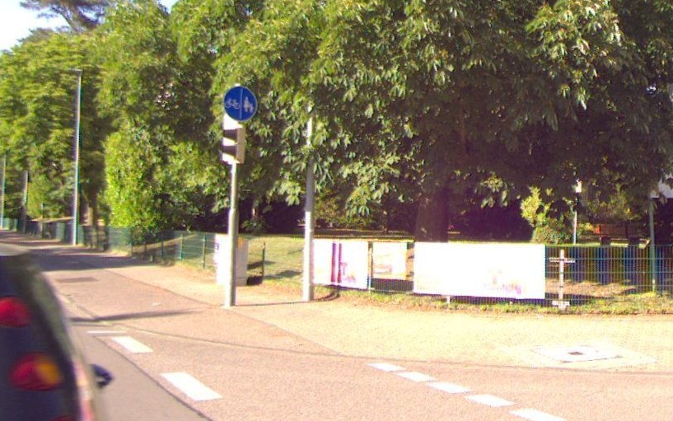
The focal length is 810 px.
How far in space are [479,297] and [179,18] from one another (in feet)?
25.9

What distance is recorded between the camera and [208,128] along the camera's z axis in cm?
1946

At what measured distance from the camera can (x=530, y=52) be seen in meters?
10.5

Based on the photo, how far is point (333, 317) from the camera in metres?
11.7

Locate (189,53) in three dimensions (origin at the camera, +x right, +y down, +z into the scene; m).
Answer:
(-3.53, -3.70, 20.91)

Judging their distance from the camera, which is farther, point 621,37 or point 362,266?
point 362,266

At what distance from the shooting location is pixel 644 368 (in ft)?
26.4

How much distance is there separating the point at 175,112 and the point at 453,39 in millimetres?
10632

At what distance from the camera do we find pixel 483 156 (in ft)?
42.3

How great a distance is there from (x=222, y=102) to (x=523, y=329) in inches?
272

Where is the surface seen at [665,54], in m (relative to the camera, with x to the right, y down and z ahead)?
(5.01, -2.30, 11.83)

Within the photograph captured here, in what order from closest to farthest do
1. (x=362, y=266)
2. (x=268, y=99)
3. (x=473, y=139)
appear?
(x=473, y=139), (x=362, y=266), (x=268, y=99)

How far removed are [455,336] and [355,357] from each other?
1.63m

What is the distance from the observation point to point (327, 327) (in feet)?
36.7

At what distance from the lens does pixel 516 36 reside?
34.9 feet

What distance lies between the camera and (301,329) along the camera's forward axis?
36.0 feet

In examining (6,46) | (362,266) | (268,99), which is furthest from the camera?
(6,46)

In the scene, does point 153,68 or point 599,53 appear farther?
point 153,68

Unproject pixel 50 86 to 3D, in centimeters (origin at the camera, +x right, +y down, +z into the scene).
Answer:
(-1606, -683, 4992)

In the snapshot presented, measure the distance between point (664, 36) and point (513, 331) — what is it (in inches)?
184

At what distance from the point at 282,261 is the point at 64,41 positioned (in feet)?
122

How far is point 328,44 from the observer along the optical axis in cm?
1094

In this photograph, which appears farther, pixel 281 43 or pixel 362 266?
pixel 362 266
